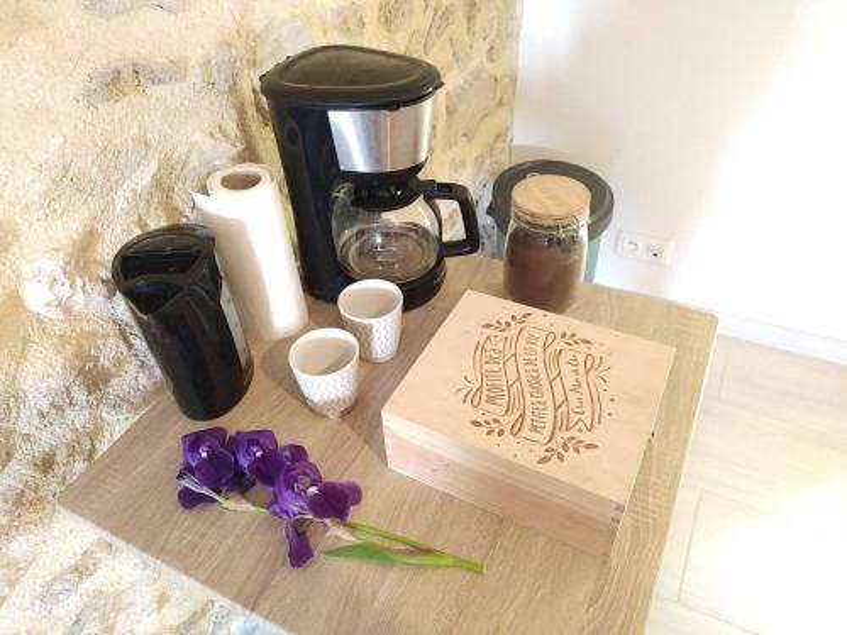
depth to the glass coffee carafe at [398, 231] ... 1031mm
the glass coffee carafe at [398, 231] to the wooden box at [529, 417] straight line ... 373mm
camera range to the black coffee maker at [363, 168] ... 852mm
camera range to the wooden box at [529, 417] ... 754mm
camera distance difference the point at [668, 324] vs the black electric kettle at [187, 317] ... 218mm
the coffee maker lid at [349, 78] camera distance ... 822mm
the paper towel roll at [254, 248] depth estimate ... 850mm
